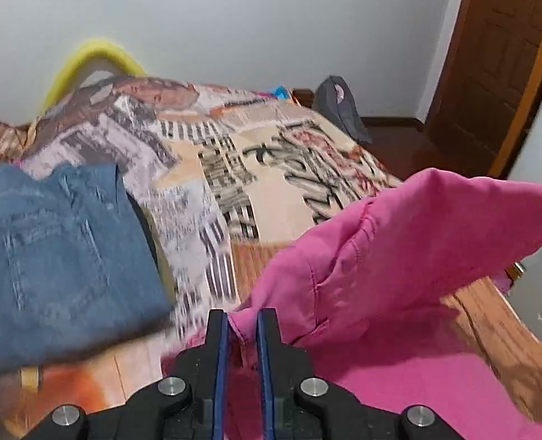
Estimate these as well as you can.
Q: Which is at less depth: the spot at pixel (37, 168) or the spot at pixel (145, 7)? Use a full sentence.
A: Looking at the spot at pixel (37, 168) and the spot at pixel (145, 7), what sits nearer the lens is the spot at pixel (37, 168).
Q: Along the viewing direction, how far away is the spot at pixel (340, 54)? Answer in mm. Use a full sentence.
A: The picture puts the spot at pixel (340, 54) at a depth of 1730 millimetres.
Q: Can you tell me whether the spot at pixel (132, 183) or the spot at pixel (118, 214) is closer to the camera? Use a full sentence.
A: For the spot at pixel (132, 183) versus the spot at pixel (118, 214), closer to the camera is the spot at pixel (118, 214).
Q: Tell me the distance between the camera and the spot at pixel (462, 131). Answer in mm. Use a full sentence.
A: The spot at pixel (462, 131) sits 1968 millimetres from the camera.
Q: How far is the spot at pixel (253, 137) to the spot at pixel (118, 214)? Answer in mm. Use a full sentence.
A: The vector from the spot at pixel (253, 137) to the spot at pixel (118, 214) has a length of 332 millimetres.
